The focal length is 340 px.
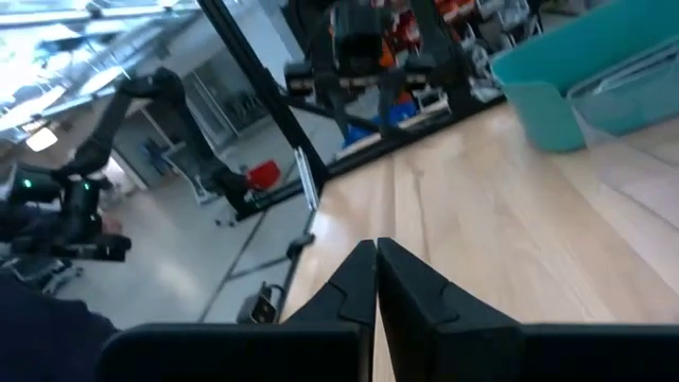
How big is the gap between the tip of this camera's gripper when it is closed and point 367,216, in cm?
49.5

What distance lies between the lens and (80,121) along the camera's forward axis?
182.90 inches

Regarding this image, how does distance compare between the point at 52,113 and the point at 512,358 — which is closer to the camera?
the point at 512,358

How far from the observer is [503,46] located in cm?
209.9

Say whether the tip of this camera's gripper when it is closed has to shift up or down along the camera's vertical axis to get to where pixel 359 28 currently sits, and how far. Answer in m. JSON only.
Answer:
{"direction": "up", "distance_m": 0.198}

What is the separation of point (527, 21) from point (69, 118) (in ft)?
17.84

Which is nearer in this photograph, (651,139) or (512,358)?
(512,358)

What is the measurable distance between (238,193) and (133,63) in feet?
16.19

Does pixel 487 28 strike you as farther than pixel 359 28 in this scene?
Yes

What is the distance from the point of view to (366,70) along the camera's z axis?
412mm

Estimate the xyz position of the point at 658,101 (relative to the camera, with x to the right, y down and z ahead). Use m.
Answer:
(0.365, -0.105, 0.390)

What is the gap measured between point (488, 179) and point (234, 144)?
5098 mm

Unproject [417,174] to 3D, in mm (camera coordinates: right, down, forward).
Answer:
(141, -33, 635)

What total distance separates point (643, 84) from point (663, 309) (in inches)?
10.13

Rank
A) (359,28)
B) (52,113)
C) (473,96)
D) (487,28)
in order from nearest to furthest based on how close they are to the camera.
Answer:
(359,28)
(473,96)
(487,28)
(52,113)

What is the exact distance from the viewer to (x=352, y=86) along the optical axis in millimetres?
430

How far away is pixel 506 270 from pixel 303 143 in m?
0.54

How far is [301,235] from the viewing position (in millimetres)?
678

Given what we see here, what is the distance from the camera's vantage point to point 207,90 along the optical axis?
5003mm

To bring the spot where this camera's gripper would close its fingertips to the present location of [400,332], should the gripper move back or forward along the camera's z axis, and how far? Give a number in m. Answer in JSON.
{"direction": "back", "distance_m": 0.032}

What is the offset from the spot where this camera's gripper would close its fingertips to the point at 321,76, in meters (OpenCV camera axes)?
(-0.034, -0.157, 0.300)

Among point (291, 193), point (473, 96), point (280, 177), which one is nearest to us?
point (473, 96)

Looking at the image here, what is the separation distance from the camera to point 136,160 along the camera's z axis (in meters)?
4.66

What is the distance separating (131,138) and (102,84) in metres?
0.86

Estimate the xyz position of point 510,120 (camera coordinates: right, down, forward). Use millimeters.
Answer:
(310, -132, 624)

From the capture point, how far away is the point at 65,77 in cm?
443.7

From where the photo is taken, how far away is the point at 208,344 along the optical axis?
0.114 ft
